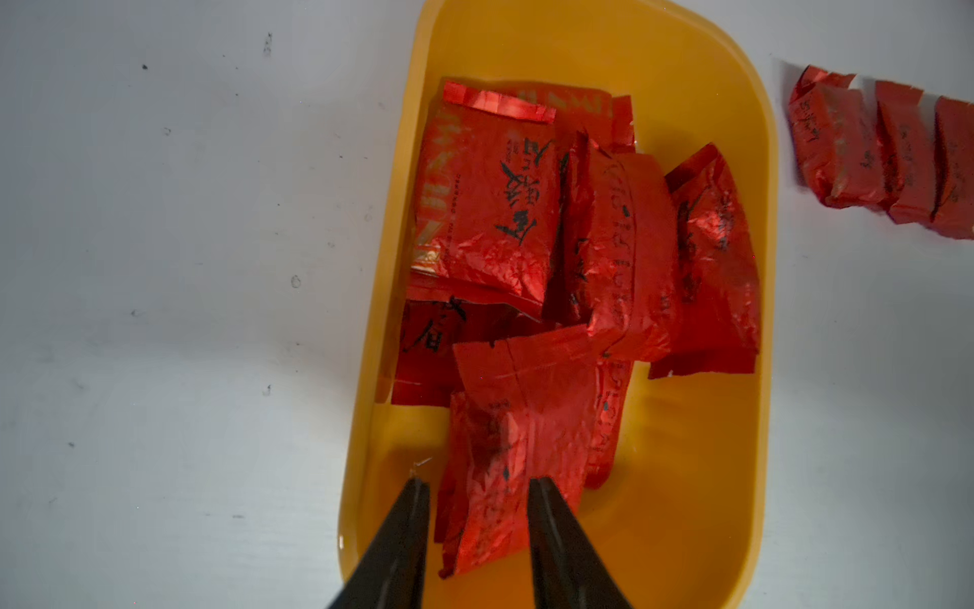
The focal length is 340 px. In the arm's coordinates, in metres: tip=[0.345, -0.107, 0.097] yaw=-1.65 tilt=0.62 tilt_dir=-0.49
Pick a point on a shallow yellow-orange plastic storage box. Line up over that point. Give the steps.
Shallow yellow-orange plastic storage box: pixel (671, 521)
Where the gripper would land: (470, 473)
Error right in the picture ≈ 0.113 m
Error up in the picture ≈ -0.047 m
Picture right, in the arm's axes = (cos(yaw), sin(yaw)) = (cos(-1.65), sin(-1.65)) = (-0.079, -0.997)
Picture up, in the arm's axes = (-sin(yaw), cos(yaw)) = (0.997, -0.079)
Move = error right * picture right + error up * picture up = 0.113 * (-0.079, -0.997) + (-0.047) * (0.997, -0.079) = (-0.056, -0.109) m
Target = tip + move = (0.345, -0.107) + (-0.056, -0.109) = (0.289, -0.216) m
Distance to move = sqrt((-0.056)^2 + (-0.109)^2) = 0.123 m
Lined up before the move (within 0.02 m)? 0.123 >= 0.02, so no
